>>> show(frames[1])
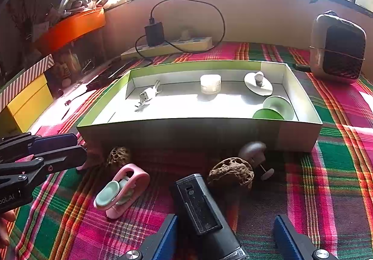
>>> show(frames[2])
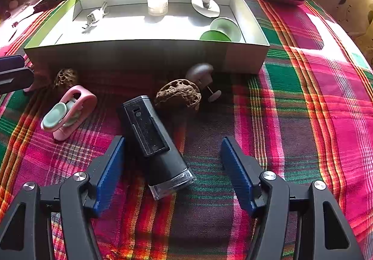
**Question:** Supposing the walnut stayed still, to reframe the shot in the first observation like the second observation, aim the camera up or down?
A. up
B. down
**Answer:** B

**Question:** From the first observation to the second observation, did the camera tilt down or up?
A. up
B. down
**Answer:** B

